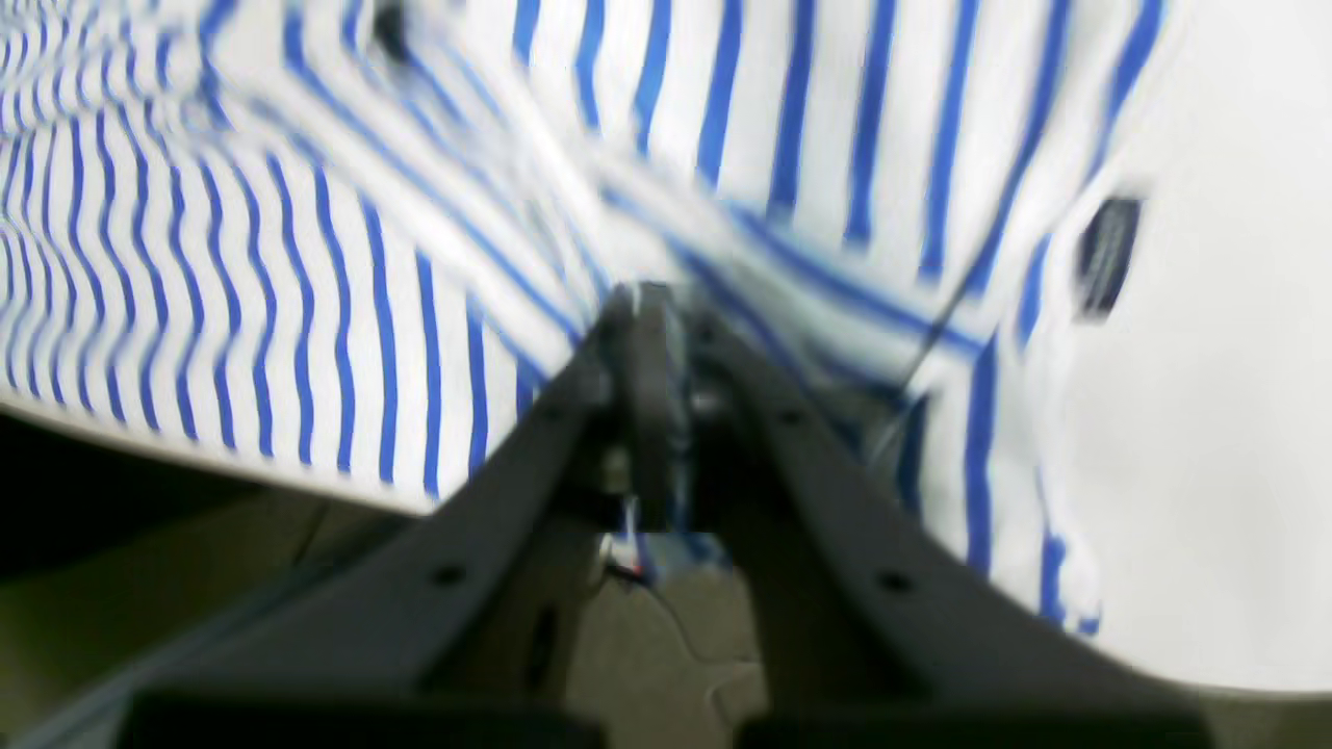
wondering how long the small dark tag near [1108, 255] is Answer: Around 3.0 cm, longest side.
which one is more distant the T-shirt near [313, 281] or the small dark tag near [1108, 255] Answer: The T-shirt sits farther back.
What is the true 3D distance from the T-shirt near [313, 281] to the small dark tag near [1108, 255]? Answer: Best guess: 23.2 cm.
